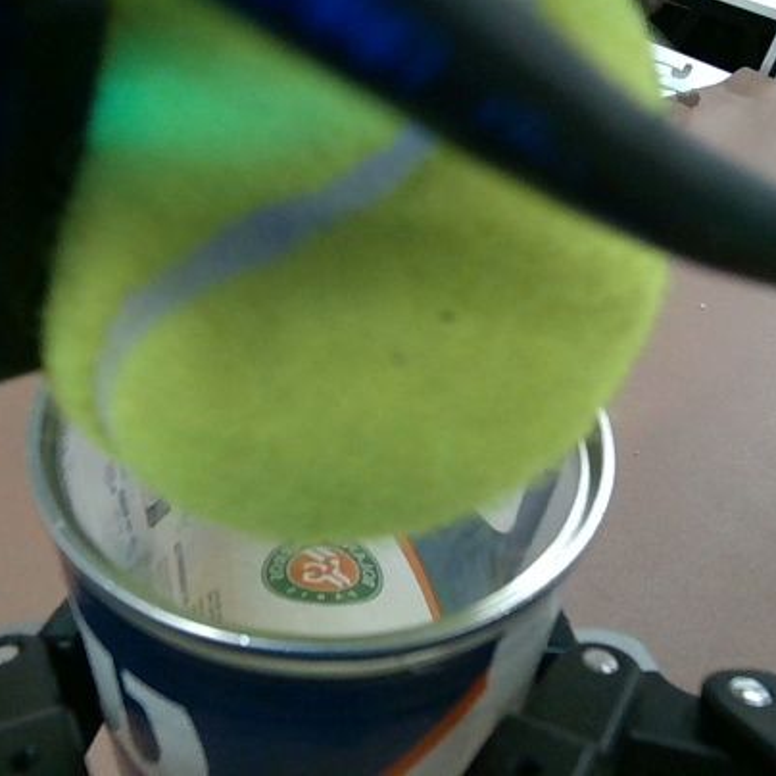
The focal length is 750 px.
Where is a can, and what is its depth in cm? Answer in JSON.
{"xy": [250, 655], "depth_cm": 8.8}
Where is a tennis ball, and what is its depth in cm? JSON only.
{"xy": [321, 325], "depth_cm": 7.6}
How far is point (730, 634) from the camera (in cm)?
31.6
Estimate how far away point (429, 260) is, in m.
0.07
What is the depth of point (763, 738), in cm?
9.4
